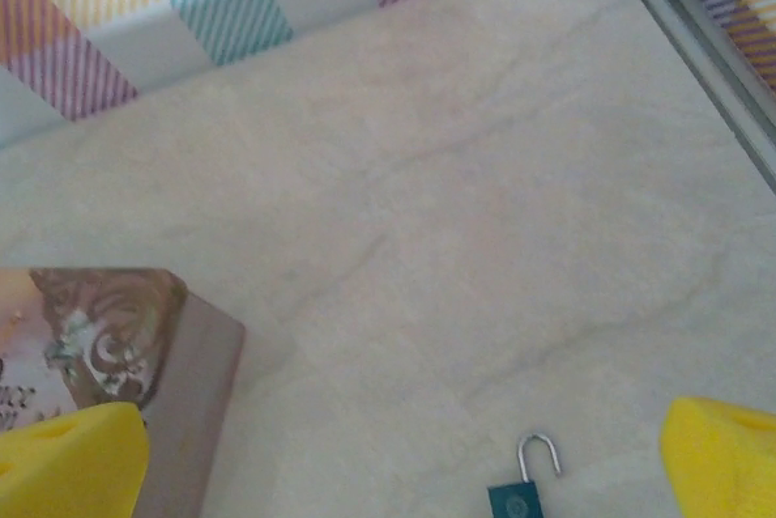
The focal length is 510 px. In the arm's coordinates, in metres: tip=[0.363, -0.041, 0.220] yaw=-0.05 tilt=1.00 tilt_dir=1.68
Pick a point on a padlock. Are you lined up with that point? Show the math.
Padlock: pixel (514, 501)
Spot straight below the gripper: (496, 494)
Offset right in the image ≈ 0.008 m
Offset up in the image ≈ -0.004 m
Image right, in the arm's axes = (cos(yaw), sin(yaw)) = (cos(-0.05), sin(-0.05)) = (0.999, -0.050)
Image up, in the arm's axes = (-sin(yaw), cos(yaw)) = (0.050, 0.999)
Move = offset right * image right + offset up * image up = 0.008 * (0.999, -0.050) + (-0.004) * (0.050, 0.999) = (0.008, -0.004) m
New position = tip + move = (0.363, -0.041) + (0.008, -0.004) = (0.371, -0.045) m
Distance to move = sqrt(0.008^2 + (-0.004)^2) = 0.009 m
Lined up (within 0.02 m)? 0.009 < 0.02, so yes
